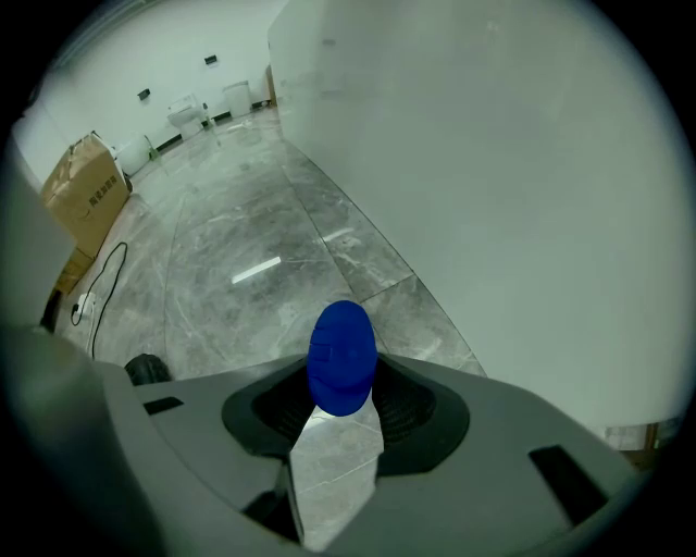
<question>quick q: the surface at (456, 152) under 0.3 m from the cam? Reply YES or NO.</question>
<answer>YES.</answer>
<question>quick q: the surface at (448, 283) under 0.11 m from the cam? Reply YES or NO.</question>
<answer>NO.</answer>
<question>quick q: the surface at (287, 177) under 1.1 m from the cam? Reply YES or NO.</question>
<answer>YES.</answer>
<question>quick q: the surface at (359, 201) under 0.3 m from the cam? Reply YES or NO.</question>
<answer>NO.</answer>
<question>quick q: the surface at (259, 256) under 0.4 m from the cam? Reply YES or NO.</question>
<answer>YES.</answer>
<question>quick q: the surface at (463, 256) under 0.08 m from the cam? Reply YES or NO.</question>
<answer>NO.</answer>
